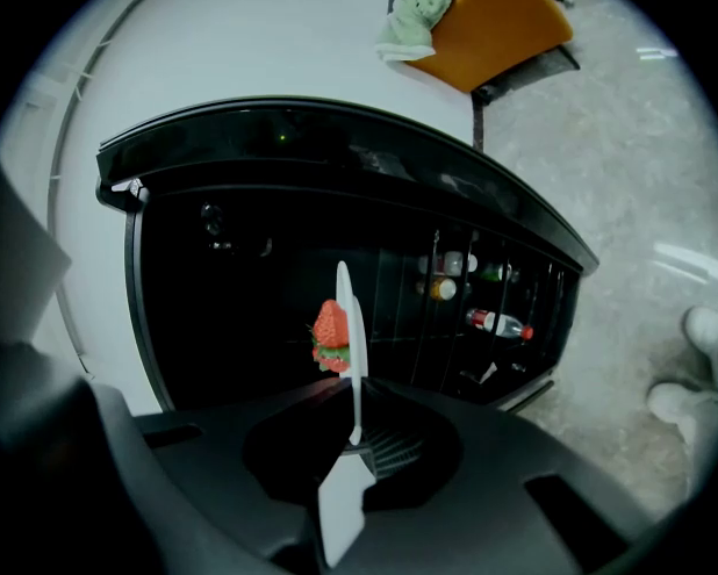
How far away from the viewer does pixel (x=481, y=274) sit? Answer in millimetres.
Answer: 465 millimetres.
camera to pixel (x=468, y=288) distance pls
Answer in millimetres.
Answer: It's about 502 millimetres away.
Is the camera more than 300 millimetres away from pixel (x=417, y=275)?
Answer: Yes.
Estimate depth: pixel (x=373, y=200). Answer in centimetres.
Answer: 15.7 centimetres from the camera.
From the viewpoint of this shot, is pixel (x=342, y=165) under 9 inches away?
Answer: Yes.
